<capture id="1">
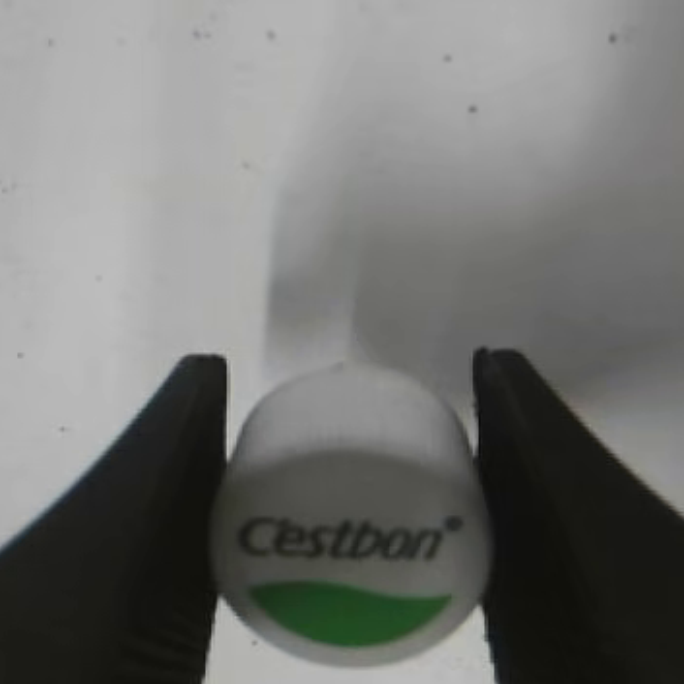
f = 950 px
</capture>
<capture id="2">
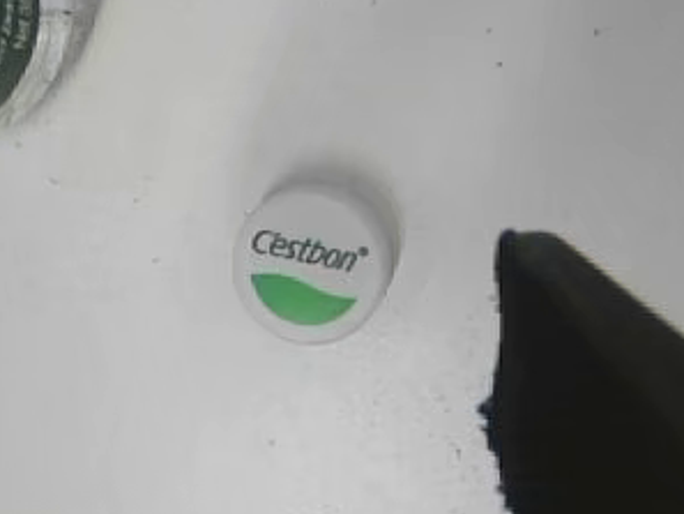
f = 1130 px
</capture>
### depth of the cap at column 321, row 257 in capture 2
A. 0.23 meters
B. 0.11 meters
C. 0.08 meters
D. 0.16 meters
A

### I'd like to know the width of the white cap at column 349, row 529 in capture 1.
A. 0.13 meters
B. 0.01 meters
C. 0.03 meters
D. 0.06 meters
C

